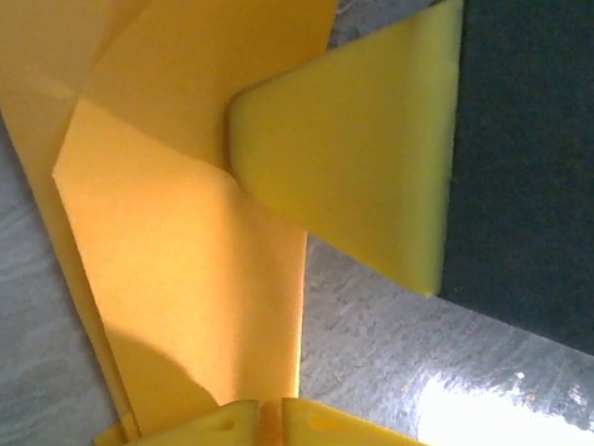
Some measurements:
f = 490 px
<question>What's the z-distance of the spot at (x=159, y=181) from the camera? Answer in a sentence.</question>
<answer>In this image, the depth of the spot at (x=159, y=181) is roughly 77 mm.</answer>
<question>Need depth of the spot at (x=204, y=363) from the camera. Answer in a sentence.</question>
<answer>Seen from the camera, the spot at (x=204, y=363) lies at a depth of 85 mm.</answer>
<question>Estimate how far from the lens the spot at (x=337, y=178) is. Answer in a sentence.</question>
<answer>Relative to the camera, the spot at (x=337, y=178) sits at a depth of 67 mm.</answer>
